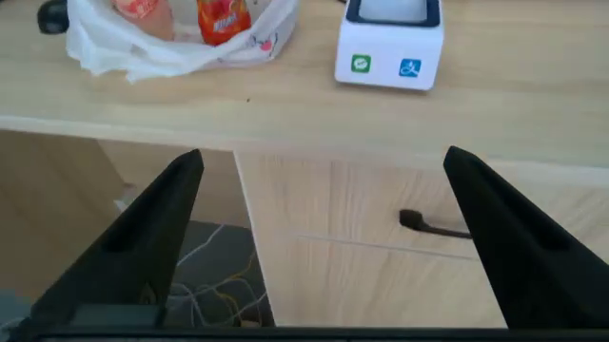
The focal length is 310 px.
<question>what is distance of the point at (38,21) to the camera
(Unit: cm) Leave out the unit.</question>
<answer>41.7</answer>
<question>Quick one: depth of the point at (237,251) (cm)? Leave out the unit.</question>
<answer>118.6</answer>
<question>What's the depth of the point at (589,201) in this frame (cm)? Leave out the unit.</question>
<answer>28.9</answer>
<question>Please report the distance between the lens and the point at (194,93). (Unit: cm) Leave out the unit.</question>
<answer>31.2</answer>
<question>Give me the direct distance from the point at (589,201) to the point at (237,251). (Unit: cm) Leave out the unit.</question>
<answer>107.0</answer>
